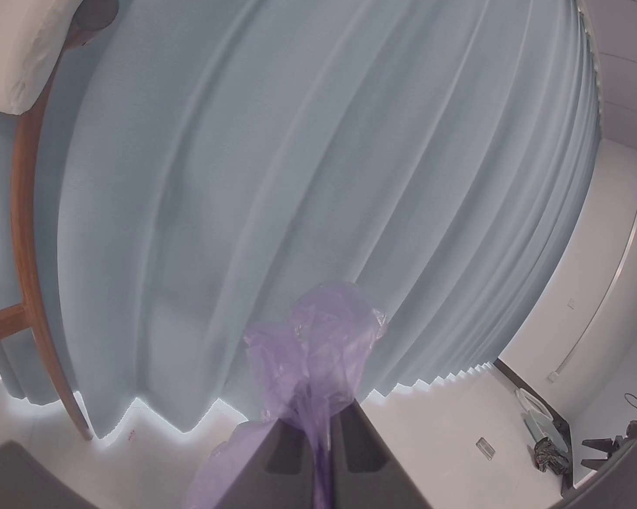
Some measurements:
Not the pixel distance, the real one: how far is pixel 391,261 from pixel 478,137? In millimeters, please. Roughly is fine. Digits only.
345
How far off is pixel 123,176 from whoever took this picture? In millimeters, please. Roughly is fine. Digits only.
211
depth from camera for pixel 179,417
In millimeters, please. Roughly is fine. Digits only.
384
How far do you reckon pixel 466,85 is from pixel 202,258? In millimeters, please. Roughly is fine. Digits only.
640
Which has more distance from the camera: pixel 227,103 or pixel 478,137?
pixel 478,137
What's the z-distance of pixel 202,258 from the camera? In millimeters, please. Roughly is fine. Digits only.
300
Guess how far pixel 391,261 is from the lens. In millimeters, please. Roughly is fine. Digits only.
492
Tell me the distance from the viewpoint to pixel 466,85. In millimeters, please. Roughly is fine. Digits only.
386
